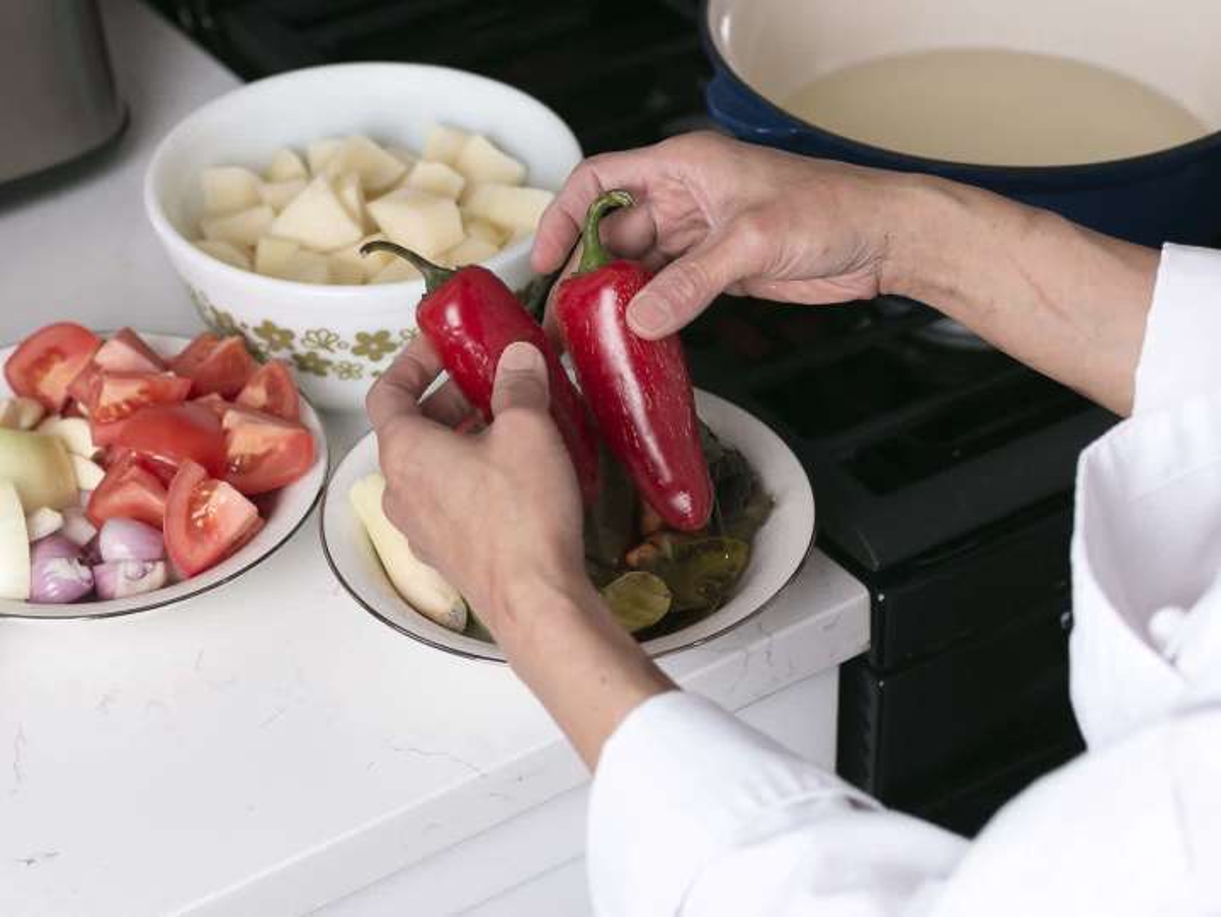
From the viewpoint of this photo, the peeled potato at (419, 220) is 118.3 centimetres away.
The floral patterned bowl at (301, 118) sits 128.3 centimetres from the camera.
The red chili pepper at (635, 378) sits 104.4 centimetres from the camera.
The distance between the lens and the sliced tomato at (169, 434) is 110.1 centimetres.
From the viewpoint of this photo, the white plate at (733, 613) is 102.8 centimetres away.
